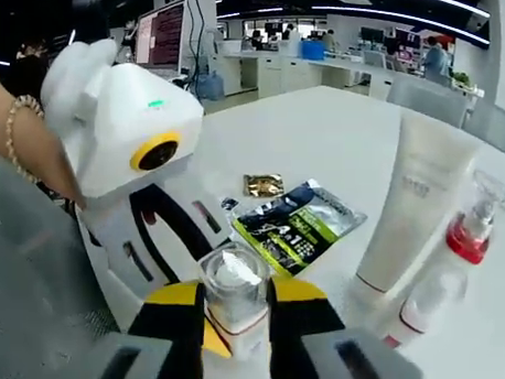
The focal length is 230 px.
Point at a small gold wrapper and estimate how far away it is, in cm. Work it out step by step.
Position in the image: (267, 185)
Endpoints: (245, 185), (282, 185)
Span in the image = 282 − 245 = 37 px
Real span ≈ 6.1 cm
Distance = focal length × real span / span in the image = 230 × 6.1 / 37 = 37.9 cm
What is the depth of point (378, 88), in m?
1.80
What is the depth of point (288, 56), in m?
2.51
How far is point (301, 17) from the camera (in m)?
4.40
